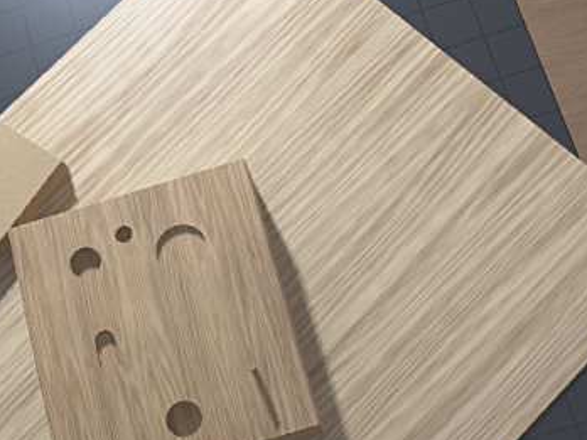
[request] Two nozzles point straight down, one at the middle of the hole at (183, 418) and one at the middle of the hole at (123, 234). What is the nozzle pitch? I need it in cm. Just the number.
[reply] 14
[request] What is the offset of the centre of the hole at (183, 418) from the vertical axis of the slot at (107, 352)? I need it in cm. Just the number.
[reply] 7
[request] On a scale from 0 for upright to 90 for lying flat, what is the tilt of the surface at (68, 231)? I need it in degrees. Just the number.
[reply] 90
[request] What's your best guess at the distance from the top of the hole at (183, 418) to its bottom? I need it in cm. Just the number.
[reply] 1
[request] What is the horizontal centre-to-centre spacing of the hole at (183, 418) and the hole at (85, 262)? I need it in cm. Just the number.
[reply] 13
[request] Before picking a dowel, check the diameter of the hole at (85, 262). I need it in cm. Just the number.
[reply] 2
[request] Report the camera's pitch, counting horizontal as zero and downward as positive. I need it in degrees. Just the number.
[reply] 69
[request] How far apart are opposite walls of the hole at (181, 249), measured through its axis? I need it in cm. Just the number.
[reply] 4
